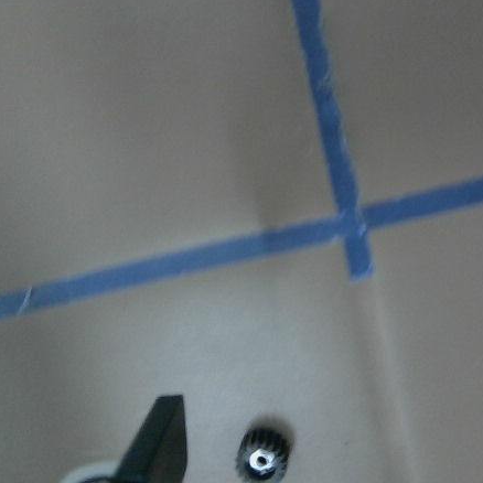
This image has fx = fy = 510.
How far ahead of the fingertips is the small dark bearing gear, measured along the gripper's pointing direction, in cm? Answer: 5.0 cm
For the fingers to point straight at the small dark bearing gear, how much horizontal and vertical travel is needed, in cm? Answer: 2.7 cm left and 4.7 cm down
